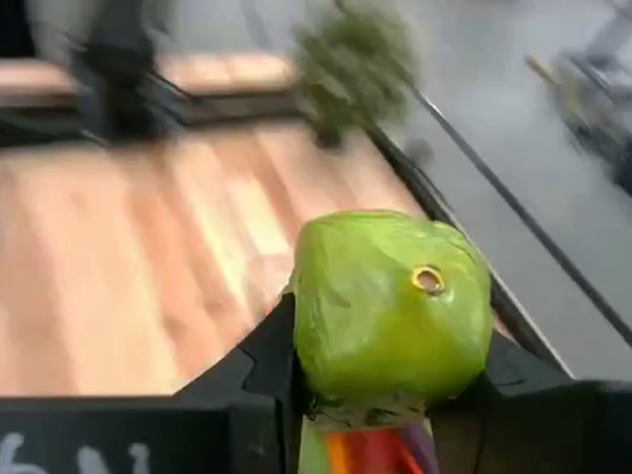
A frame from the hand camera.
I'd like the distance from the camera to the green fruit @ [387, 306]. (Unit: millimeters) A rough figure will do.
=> Approximately 67 mm.
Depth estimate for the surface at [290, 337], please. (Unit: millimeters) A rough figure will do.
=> Approximately 80 mm.
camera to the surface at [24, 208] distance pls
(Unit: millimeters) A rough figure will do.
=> Approximately 491 mm.
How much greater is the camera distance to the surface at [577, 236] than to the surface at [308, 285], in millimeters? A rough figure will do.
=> Approximately 1988 mm.
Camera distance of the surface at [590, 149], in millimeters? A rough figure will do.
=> Approximately 2613 mm.
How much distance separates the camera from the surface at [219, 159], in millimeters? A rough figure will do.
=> Approximately 616 mm.
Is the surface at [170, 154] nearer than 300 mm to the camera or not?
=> No.
